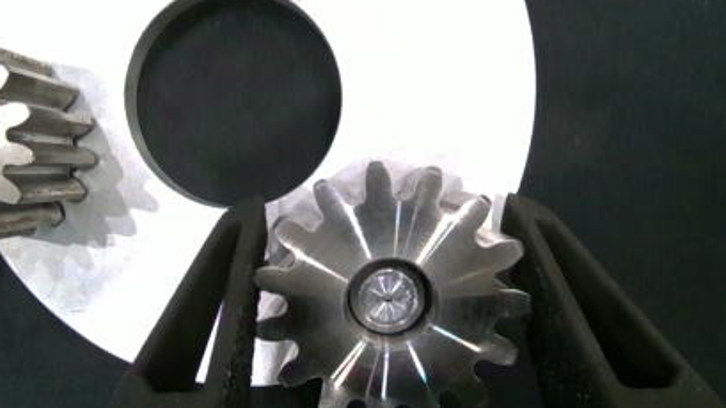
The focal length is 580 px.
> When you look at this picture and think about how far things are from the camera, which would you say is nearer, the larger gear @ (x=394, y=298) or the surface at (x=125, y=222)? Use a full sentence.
Of the two, the larger gear @ (x=394, y=298) and the surface at (x=125, y=222), the one nearest the camera is the larger gear @ (x=394, y=298).
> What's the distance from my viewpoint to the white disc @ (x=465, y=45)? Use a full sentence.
Seen from the camera, the white disc @ (x=465, y=45) lies at a depth of 12 centimetres.
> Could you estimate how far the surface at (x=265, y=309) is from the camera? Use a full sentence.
The camera sees the surface at (x=265, y=309) at a depth of 11 centimetres.
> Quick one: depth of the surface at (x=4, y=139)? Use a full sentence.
The distance from the camera to the surface at (x=4, y=139) is 11 centimetres.
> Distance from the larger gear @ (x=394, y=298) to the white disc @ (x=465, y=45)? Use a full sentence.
The direct distance between the white disc @ (x=465, y=45) and the larger gear @ (x=394, y=298) works out to 6 centimetres.
